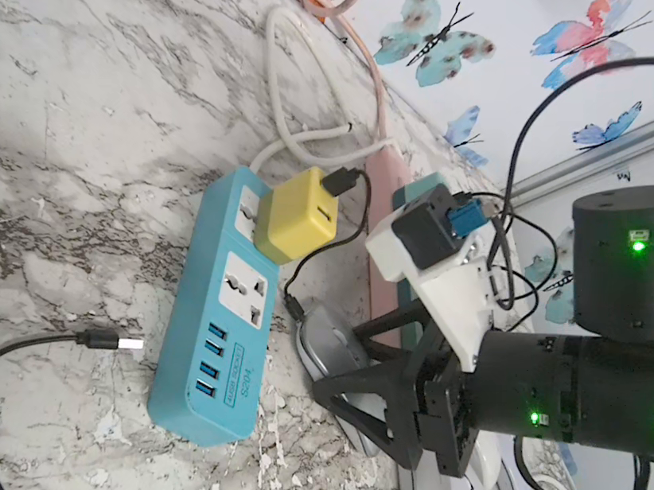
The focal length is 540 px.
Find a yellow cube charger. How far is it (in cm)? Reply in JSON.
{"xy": [302, 211], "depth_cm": 30.2}
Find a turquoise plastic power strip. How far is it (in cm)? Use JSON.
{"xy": [215, 350], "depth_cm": 28.5}
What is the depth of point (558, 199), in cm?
87.4
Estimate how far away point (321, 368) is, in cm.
37.2
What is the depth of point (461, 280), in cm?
28.8
